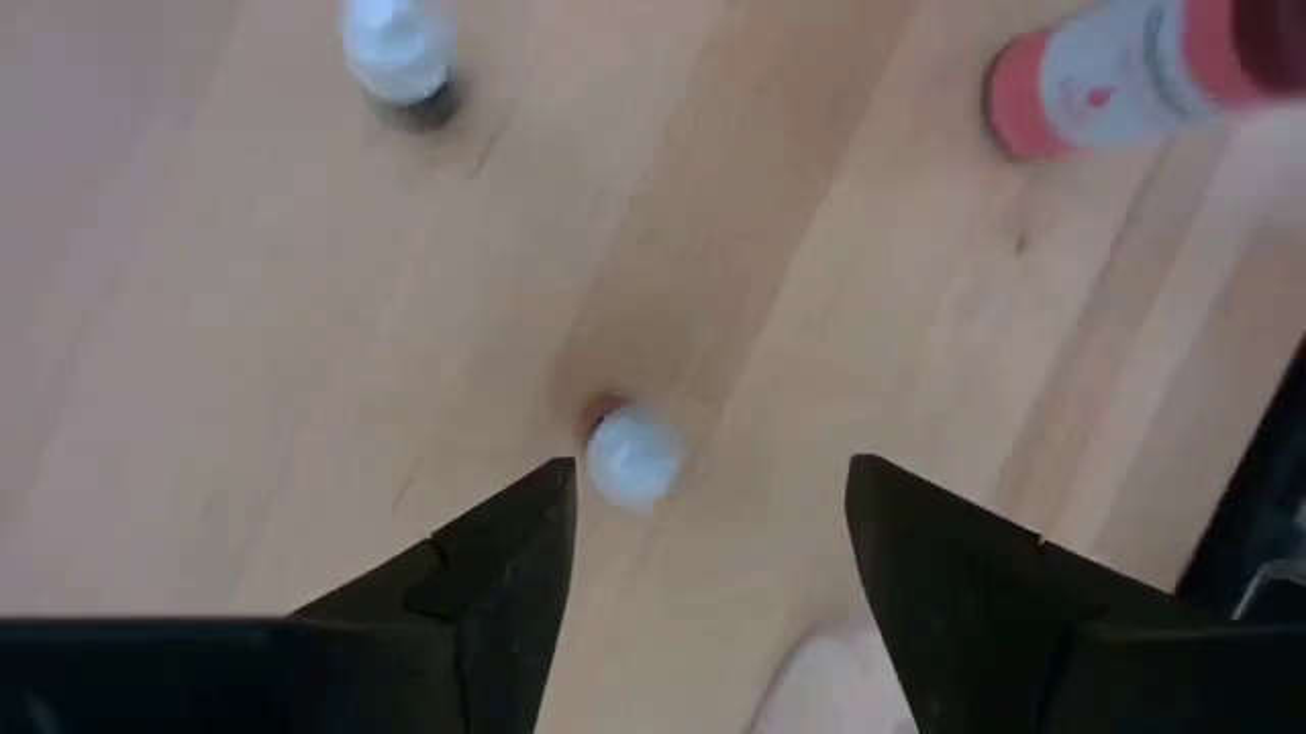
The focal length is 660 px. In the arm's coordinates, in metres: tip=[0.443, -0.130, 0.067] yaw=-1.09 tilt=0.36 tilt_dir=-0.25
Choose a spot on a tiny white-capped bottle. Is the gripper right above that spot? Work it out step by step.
Tiny white-capped bottle: pixel (635, 459)
Spot straight below the gripper: (675, 456)
Error right in the picture ≈ -0.008 m
Error up in the picture ≈ -0.002 m
Picture right, in the arm's axes = (cos(yaw), sin(yaw)) = (cos(-1.09), sin(-1.09)) = (0.462, -0.887)
Picture up, in the arm's axes = (-sin(yaw), cos(yaw)) = (0.887, 0.462)
Move = error right * picture right + error up * picture up = -0.008 * (0.462, -0.887) + (-0.002) * (0.887, 0.462) = (-0.005, 0.006) m
New position = tip + move = (0.443, -0.130) + (-0.005, 0.006) = (0.438, -0.124) m
Length of the move = sqrt((-0.005)^2 + 0.006^2) = 0.008 m
Lined up (within 0.02 m)? 0.008 < 0.02, so yes
